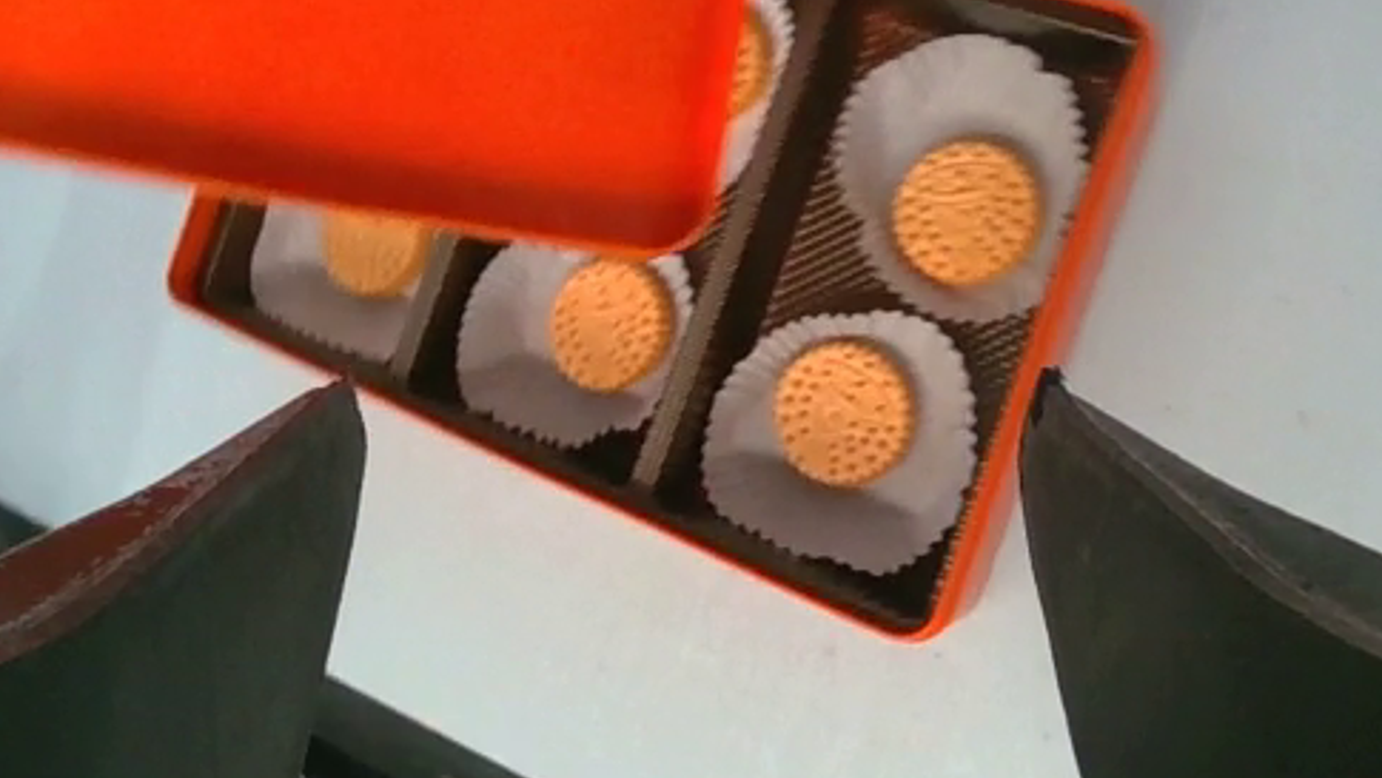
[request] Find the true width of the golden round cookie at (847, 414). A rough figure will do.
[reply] 0.05 metres
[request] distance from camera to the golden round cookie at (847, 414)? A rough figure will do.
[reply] 0.41 metres
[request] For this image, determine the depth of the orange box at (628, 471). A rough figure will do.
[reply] 0.42 metres
